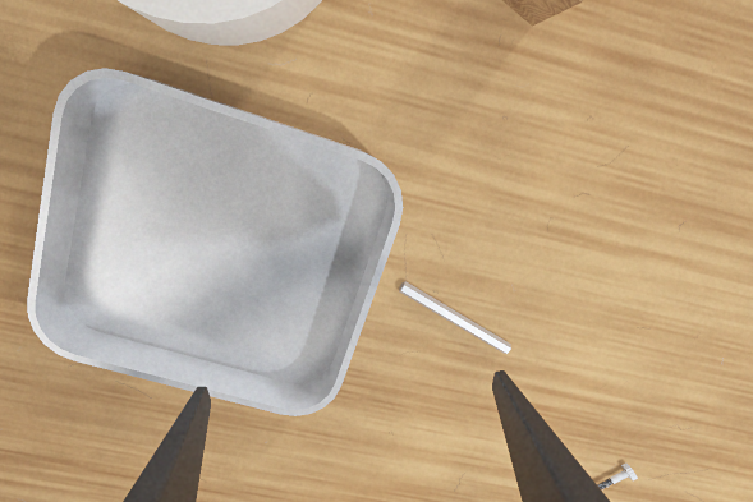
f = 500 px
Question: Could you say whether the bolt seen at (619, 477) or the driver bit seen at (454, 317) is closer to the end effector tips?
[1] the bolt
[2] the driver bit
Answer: [2]

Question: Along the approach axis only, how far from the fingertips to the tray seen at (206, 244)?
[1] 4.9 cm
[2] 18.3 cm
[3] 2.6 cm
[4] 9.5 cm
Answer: [4]

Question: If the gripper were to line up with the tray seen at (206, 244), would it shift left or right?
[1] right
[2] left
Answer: [2]

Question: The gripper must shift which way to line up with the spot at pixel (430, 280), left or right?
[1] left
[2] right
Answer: [2]

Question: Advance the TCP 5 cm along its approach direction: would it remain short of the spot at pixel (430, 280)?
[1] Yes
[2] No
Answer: [1]

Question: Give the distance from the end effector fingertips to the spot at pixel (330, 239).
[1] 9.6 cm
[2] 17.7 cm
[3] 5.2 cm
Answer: [1]

